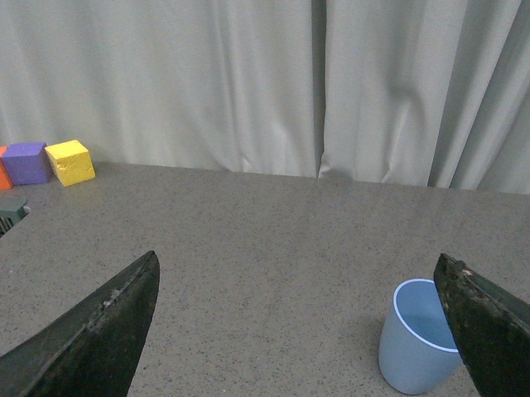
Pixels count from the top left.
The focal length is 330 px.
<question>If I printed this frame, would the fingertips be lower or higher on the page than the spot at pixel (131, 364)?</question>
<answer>Higher.</answer>
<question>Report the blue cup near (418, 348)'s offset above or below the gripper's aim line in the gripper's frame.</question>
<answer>174 millimeters down.</answer>
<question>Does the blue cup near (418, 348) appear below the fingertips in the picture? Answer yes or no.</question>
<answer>Yes.</answer>
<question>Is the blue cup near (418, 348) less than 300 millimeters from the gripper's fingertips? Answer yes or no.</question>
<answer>Yes.</answer>
